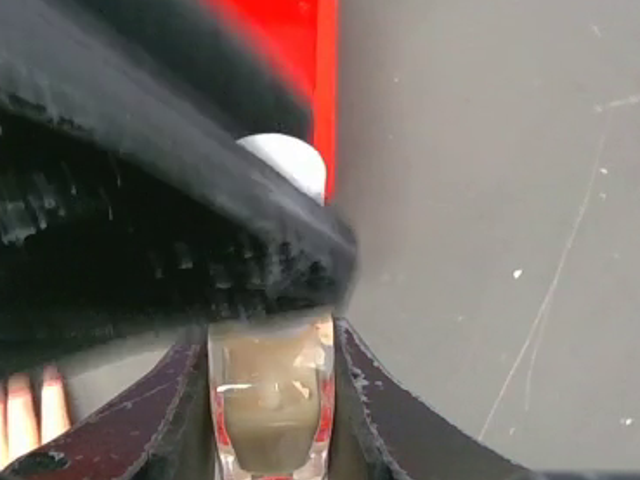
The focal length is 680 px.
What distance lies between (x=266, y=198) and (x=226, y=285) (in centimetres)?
1.3

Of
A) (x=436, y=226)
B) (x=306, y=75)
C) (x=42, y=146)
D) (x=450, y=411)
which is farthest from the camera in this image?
(x=306, y=75)

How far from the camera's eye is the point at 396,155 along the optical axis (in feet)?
1.676

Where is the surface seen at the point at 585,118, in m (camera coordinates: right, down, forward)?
(0.200, -0.092, 0.521)

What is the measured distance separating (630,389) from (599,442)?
41 millimetres

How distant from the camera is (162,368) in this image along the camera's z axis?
112 mm

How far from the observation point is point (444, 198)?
1.622 feet

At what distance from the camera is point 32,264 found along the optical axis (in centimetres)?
7.1

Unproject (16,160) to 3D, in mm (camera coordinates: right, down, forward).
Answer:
(-28, -7, 61)

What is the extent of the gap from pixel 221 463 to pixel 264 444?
0.010 meters

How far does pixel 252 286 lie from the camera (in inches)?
3.23

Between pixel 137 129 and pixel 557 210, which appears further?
pixel 557 210

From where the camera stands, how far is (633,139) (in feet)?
1.681

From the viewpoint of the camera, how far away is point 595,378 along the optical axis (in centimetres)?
43.8

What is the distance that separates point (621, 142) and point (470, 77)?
0.402ft

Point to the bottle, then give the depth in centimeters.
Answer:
(271, 434), 11.0 centimeters

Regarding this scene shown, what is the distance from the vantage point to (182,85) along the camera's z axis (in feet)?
0.288

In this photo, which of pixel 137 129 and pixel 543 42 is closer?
pixel 137 129
